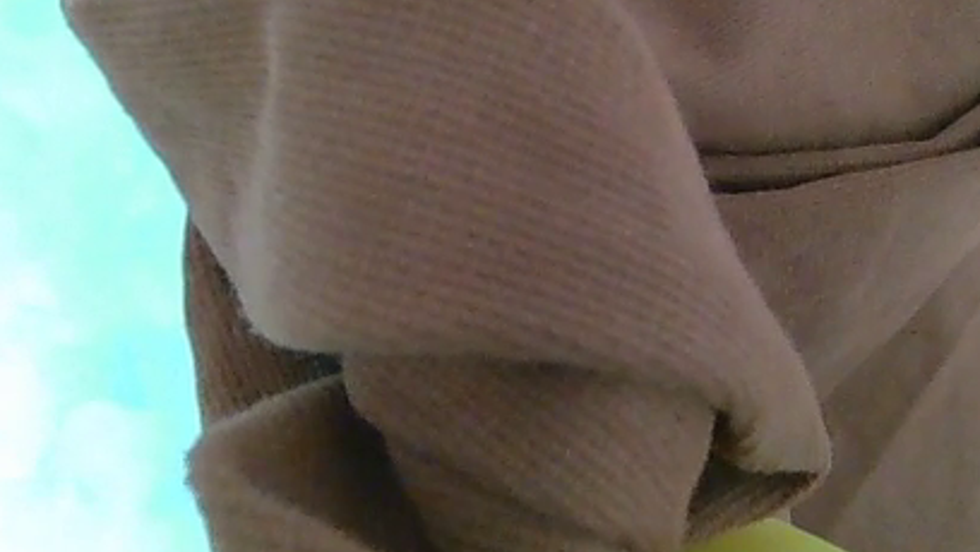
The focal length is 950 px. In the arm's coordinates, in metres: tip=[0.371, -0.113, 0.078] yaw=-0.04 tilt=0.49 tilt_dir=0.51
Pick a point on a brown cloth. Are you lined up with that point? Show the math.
Brown cloth: at (861, 104)
Where the gripper would land: (382, 318)
Gap right in the image ≈ 0.075 m
Gap up in the image ≈ 0.033 m
Image right, in the arm's axes = (cos(yaw), sin(yaw)) = (cos(-0.04), sin(-0.04)) = (0.999, -0.040)
Image up, in the arm's axes = (-sin(yaw), cos(yaw)) = (0.040, 0.999)
Move = gap right × image right + gap up × image up = 0.075 × (0.999, -0.040) + 0.033 × (0.040, 0.999) = (0.076, 0.030) m
Target = tip + move = (0.371, -0.113) + (0.076, 0.030) = (0.447, -0.083) m
Distance to move = √(0.076² + 0.030²) = 0.082 m
Lined up (within 0.02 m)? 0.082 ≥ 0.02, so no
